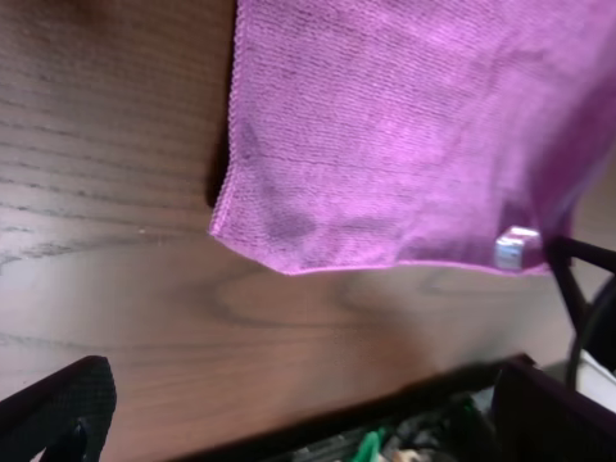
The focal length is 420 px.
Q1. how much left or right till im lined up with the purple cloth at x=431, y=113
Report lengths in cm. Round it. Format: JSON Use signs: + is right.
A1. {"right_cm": 7}

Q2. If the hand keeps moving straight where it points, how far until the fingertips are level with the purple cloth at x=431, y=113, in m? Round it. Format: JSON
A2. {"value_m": 0.16}

